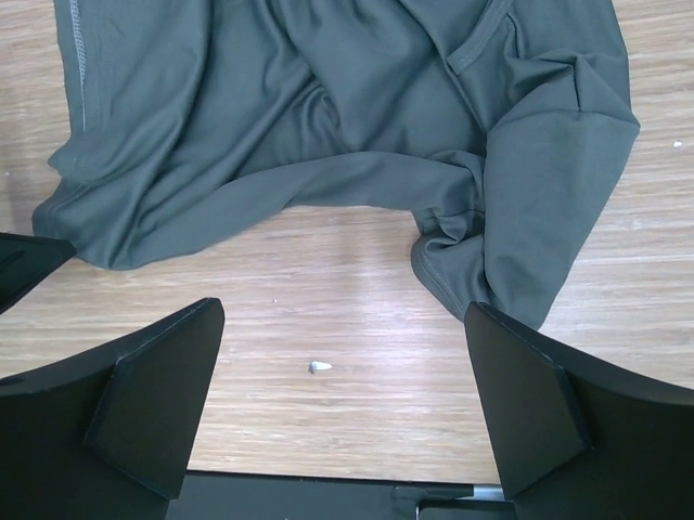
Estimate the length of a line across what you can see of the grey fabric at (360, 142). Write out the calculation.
Real size ~ 40.4 cm
Edge pixels: (70, 113), (623, 169)
Size in pixels = sqrt((623 - 70)**2 + (169 - 113)**2) = 556 px
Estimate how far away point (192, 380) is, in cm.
12.3
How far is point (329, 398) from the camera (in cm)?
33.3
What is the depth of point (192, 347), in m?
0.123
